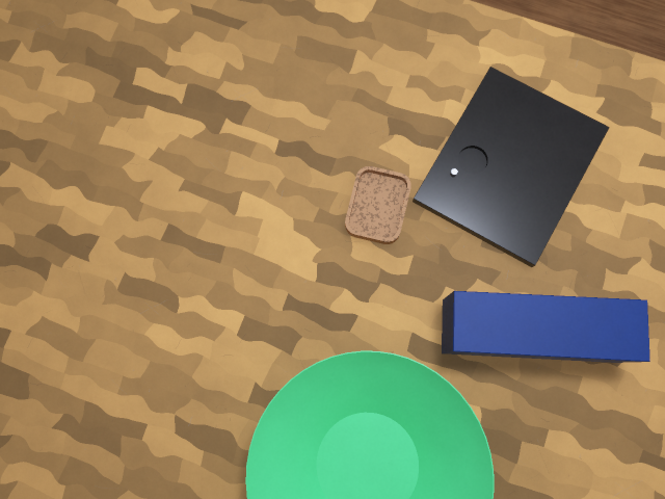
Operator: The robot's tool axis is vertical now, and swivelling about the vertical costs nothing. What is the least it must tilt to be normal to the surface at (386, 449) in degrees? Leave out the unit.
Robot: 0
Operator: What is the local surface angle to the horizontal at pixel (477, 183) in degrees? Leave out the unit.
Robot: 0
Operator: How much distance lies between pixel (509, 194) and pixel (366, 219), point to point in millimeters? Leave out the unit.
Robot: 175
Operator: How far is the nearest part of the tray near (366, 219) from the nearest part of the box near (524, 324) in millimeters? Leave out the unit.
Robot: 90
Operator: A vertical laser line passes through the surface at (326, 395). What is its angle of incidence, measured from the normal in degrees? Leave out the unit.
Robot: 47
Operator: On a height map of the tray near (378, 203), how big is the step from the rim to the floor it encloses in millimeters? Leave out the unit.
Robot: 12
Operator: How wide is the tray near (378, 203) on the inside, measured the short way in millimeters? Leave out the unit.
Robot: 59
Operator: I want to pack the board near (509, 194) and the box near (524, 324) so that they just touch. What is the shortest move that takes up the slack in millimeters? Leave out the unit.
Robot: 44
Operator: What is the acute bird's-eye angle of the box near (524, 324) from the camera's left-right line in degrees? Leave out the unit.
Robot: 3
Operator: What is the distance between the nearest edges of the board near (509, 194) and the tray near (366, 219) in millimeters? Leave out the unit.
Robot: 6
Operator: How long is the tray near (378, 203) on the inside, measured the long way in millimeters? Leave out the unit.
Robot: 79
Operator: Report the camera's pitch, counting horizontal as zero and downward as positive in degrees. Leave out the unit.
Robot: 79
